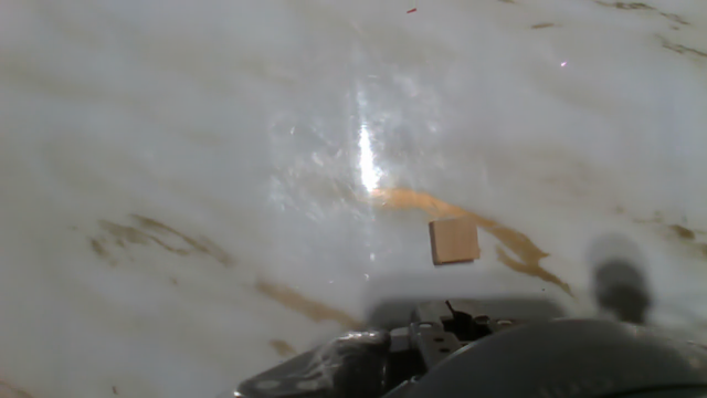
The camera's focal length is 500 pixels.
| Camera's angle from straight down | 5° |
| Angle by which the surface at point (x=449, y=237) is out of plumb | 80° |
